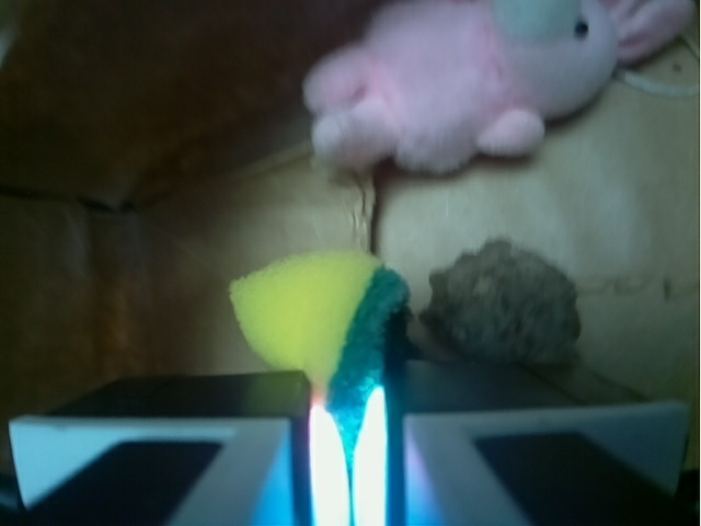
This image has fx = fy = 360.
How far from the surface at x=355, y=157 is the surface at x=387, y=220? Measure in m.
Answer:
That's roughly 0.028 metres.
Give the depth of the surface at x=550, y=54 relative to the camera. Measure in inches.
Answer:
The depth is 2.8 inches.
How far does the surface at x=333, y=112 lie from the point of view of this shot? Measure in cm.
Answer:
Estimated at 8.3 centimetres.
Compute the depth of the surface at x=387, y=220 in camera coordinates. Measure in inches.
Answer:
4.2 inches, roughly.
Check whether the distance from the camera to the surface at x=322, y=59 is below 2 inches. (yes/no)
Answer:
No
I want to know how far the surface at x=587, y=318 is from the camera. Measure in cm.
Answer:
Roughly 9.1 centimetres.
